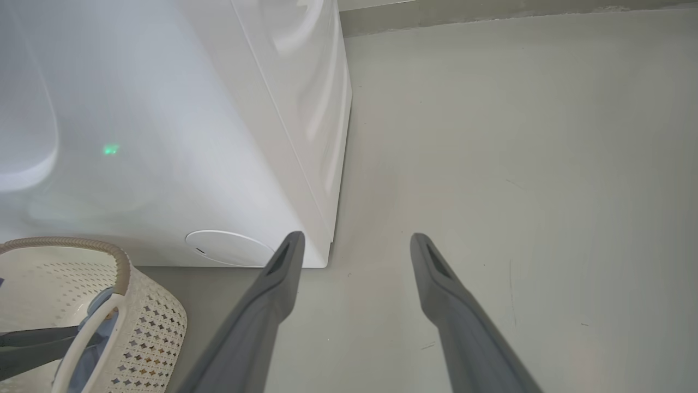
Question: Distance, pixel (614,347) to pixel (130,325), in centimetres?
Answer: A straight line from pixel (614,347) to pixel (130,325) would be 47.5 centimetres long.

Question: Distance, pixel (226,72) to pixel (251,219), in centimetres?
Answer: A straight line from pixel (226,72) to pixel (251,219) would be 13.9 centimetres long.

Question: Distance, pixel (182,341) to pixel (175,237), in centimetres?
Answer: A straight line from pixel (182,341) to pixel (175,237) would be 14.5 centimetres long.

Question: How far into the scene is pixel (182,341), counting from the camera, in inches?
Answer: The camera sees pixel (182,341) at a depth of 13.1 inches.

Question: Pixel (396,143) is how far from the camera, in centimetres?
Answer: Pixel (396,143) lies at roughly 48.1 centimetres from the camera.

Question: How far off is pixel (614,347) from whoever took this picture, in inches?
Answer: In this image, the depth of pixel (614,347) is roughly 9.7 inches.

